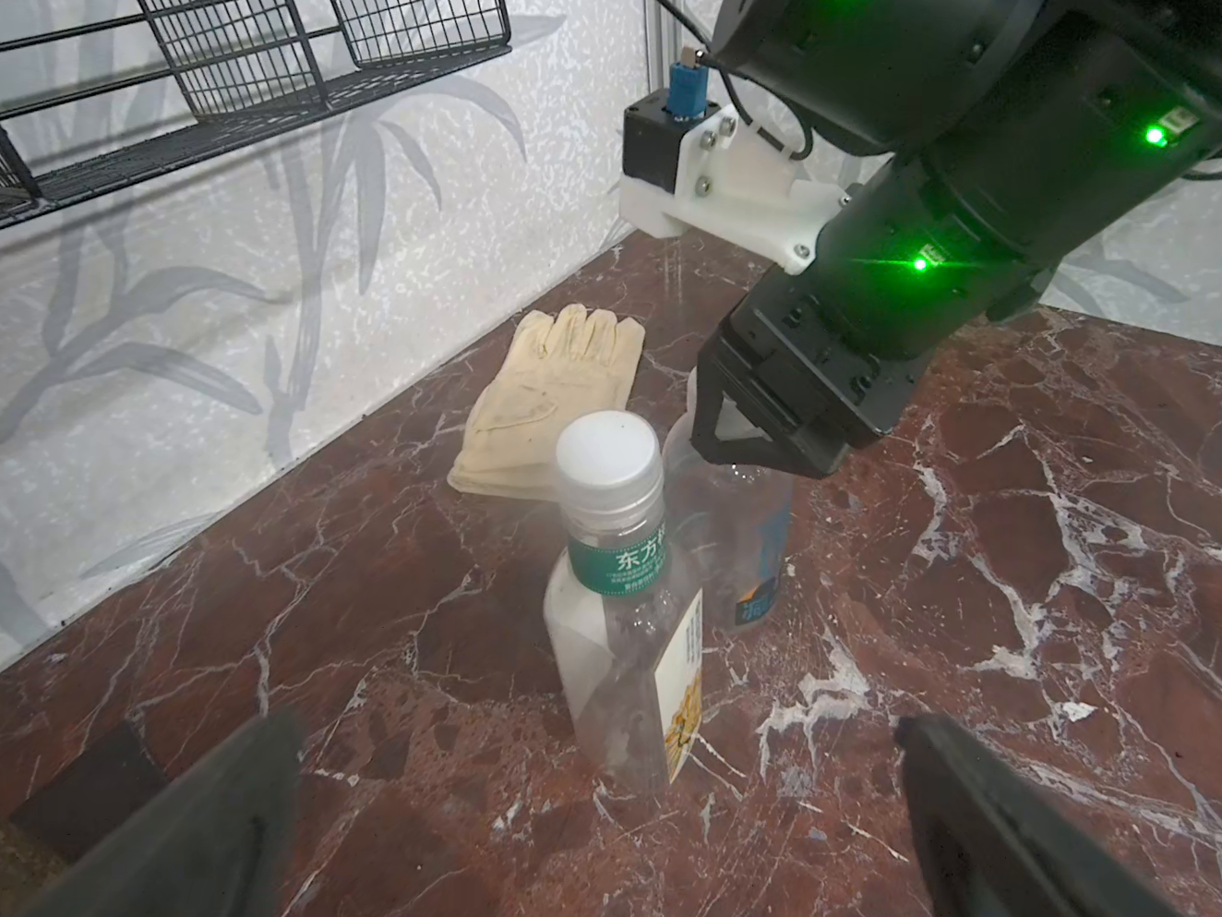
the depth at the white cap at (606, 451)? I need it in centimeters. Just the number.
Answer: 22.3
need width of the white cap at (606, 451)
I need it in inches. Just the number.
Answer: 1.5
